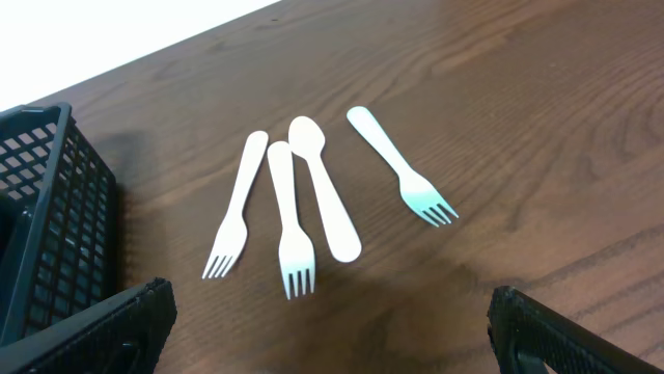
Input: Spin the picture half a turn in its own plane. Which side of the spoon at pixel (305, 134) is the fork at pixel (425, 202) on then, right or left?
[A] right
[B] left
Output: [B]
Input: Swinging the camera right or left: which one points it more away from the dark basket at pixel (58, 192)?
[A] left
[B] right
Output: [B]
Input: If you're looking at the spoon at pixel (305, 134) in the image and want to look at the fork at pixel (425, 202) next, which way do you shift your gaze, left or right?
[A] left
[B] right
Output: [B]
